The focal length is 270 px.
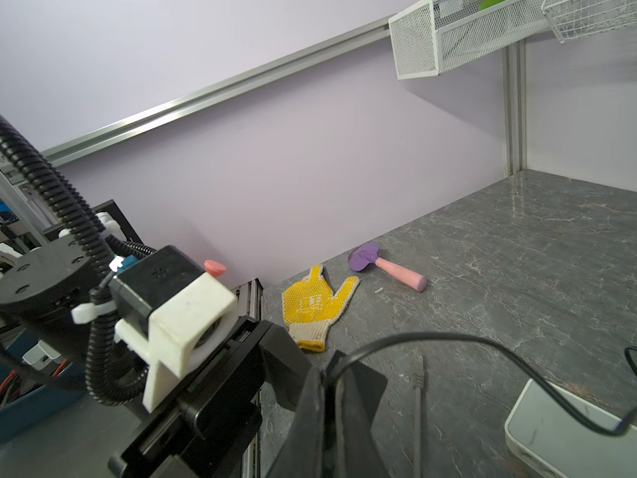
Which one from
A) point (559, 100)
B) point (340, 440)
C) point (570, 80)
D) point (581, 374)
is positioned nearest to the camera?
point (340, 440)

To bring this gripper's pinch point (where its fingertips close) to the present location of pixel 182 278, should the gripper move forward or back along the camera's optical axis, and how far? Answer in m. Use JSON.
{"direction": "forward", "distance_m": 0.029}

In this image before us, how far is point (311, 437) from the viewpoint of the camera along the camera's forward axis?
65 mm

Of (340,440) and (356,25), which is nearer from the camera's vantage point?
(340,440)

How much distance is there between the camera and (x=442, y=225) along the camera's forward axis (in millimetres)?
577

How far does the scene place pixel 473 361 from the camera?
32.5 cm

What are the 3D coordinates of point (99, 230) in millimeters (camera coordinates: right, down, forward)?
(-113, -4, 142)

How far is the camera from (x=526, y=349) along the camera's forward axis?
1.024ft

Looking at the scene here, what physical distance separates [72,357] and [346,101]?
0.560m

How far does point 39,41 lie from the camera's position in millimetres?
438

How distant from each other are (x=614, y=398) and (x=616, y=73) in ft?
1.646

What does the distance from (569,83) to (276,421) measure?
2.508ft

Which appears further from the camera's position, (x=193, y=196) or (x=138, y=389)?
(x=193, y=196)

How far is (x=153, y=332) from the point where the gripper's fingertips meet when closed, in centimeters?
7.5

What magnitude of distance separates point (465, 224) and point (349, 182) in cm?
26.5

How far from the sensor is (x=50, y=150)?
0.476m

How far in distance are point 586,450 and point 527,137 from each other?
0.646 m

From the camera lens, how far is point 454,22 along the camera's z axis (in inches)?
15.76

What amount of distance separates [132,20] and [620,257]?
823mm

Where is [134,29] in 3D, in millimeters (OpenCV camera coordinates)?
(-310, -331, 452)

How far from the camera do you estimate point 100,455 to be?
421 millimetres

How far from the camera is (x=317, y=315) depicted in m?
0.481

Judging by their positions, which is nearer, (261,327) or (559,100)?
(261,327)

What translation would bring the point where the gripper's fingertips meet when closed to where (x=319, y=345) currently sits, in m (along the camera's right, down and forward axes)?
(0.001, 0.104, 0.321)

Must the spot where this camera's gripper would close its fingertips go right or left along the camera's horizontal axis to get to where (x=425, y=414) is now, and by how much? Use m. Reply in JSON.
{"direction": "right", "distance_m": 0.117}

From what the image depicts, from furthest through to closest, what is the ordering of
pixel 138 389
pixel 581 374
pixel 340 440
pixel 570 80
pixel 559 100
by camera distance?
pixel 559 100, pixel 570 80, pixel 581 374, pixel 138 389, pixel 340 440

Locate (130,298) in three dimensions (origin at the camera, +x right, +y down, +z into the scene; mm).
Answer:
(-79, 23, 116)
